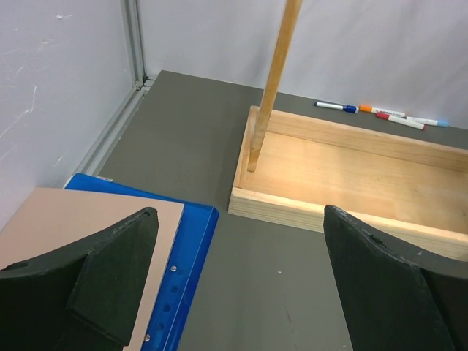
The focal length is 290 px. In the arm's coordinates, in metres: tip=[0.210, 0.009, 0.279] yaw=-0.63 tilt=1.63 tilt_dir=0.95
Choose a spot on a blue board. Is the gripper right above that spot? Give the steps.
Blue board: at (199, 219)
Spot straight below the gripper: (208, 342)
Gap right in the image ≈ -0.028 m
Gap up in the image ≈ 0.164 m
Image right, in the arm's axes = (cos(yaw), sin(yaw)) = (cos(-0.63), sin(-0.63)) = (0.808, -0.589)
Image up, in the arm's axes = (-sin(yaw), cos(yaw)) = (0.589, 0.808)
Move = gap right · image right + gap up · image up = -0.028 · (0.808, -0.589) + 0.164 · (0.589, 0.808) = (0.074, 0.149) m
New position = tip + move = (0.210, 0.009) + (0.074, 0.149) = (0.284, 0.158) m
Length of the move = √(0.074² + 0.149²) = 0.166 m
Lined up (within 0.02 m)? 0.166 ≥ 0.02, so no
